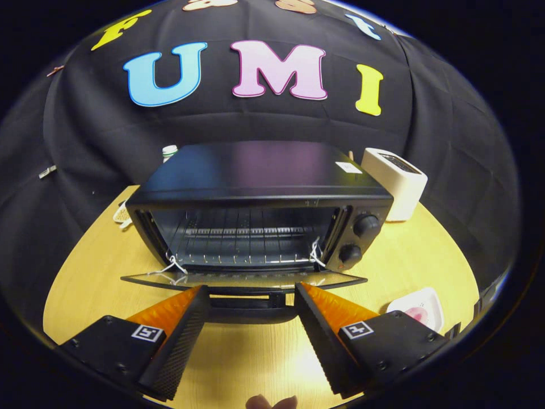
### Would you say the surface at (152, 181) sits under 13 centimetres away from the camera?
nope

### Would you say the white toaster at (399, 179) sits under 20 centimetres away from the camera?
nope

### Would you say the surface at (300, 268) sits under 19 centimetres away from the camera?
nope

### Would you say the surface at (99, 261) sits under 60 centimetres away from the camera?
yep

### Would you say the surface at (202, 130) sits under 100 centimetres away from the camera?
yep

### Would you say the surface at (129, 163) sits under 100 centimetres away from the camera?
yep

